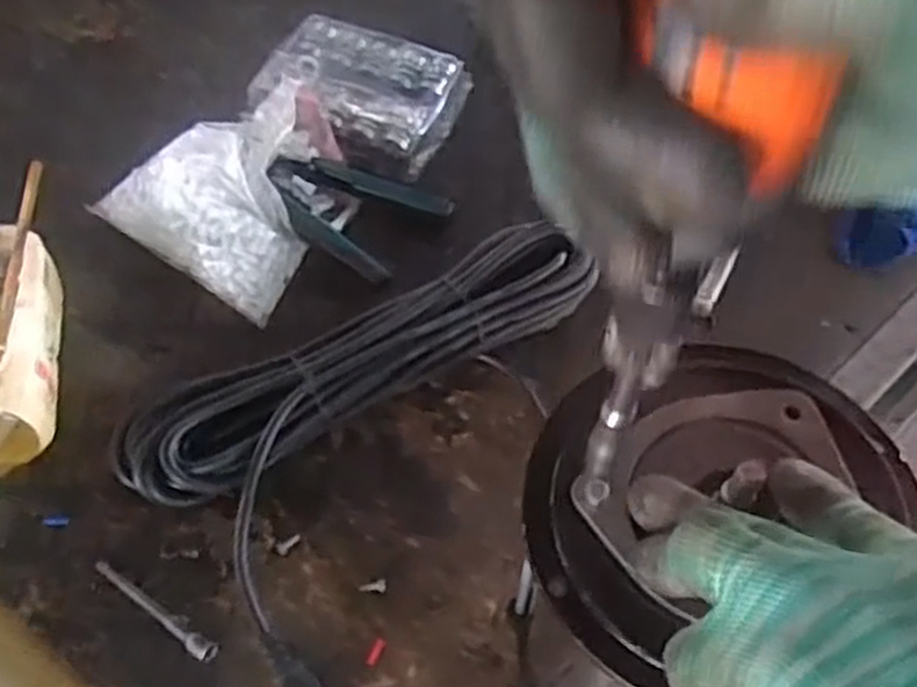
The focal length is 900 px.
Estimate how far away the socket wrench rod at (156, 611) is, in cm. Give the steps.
Endpoints: (95, 562), (213, 659)
True size ~ 9.4 cm
Apparent size = sqrt((213 - 95)**2 + (659 - 562)**2) = 153 px
Distance = focal length * true size / apparent size = 900 * 9.4 / 153 = 55.3 cm
